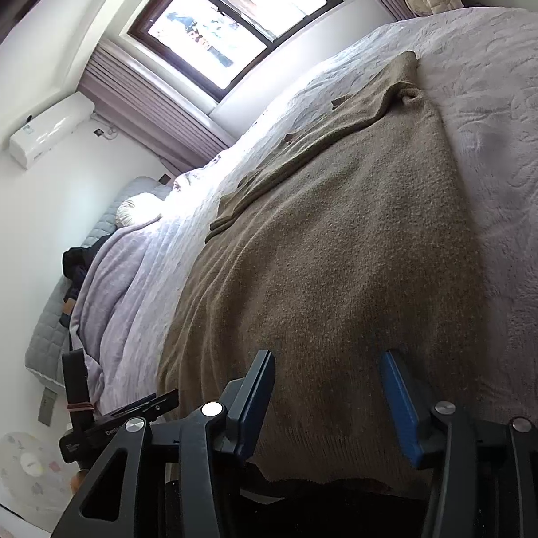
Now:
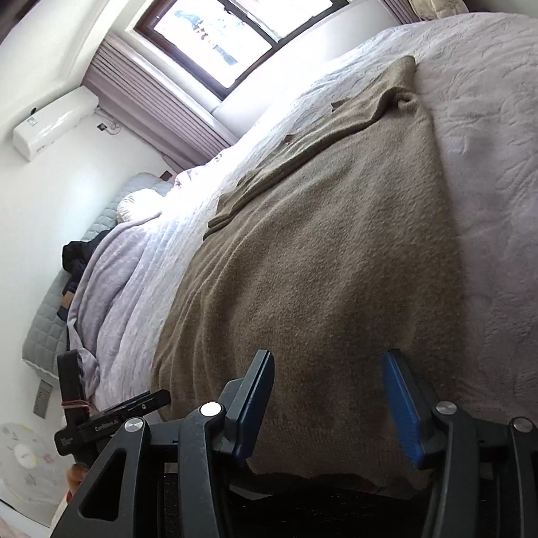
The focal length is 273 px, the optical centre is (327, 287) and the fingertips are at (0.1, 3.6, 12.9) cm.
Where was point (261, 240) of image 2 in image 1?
[267, 242]
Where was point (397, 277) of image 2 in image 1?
[416, 280]
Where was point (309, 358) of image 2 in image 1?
[325, 364]
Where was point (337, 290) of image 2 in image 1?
[353, 293]
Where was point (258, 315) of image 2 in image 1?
[268, 321]
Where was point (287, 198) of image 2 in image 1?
[293, 198]
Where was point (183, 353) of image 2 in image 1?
[190, 360]
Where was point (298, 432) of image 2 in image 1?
[315, 440]
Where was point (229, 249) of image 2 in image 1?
[234, 253]
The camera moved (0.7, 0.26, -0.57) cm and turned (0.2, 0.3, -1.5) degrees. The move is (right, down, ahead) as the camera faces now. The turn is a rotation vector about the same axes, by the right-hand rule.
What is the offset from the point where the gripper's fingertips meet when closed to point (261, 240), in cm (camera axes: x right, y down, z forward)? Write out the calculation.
In image 1: (267, 242)
Lens distortion: small
Without the rotation = (267, 242) rotated by (-0.2, -0.3, 1.5) degrees = (267, 241)
Shift in x = 267 - 261 = 6 px, too small to triangulate
Estimated depth ≈ 22.8 cm
Right of the camera ≈ -5.7 cm
Down from the camera ≈ -4.0 cm
Offset = (right, down, depth) - fingertips = (-5.7, -4.0, 22.8) - (0.1, 3.6, 12.9) = (-5.8, -7.6, 9.9) cm
Would the fingertips close on that exact spot? no
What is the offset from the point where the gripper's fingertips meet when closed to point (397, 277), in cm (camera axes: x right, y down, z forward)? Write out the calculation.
In image 1: (416, 280)
Lens distortion: too large to triangulate
Estimated depth ≈ 12.3 cm
Right of the camera = (x - centre x) * depth / focal length = (397 - 327) * 12.3 / 273 = 3.2 cm
Down from the camera = (y - centre y) * depth / focal length = (277 - 287) * 12.3 / 273 = -0.5 cm
Offset = (right, down, depth) - fingertips = (3.2, -0.5, 12.3) - (0.1, 3.6, 12.9) = (3.1, -4.1, -0.6) cm
Would the fingertips close on that exact spot? no
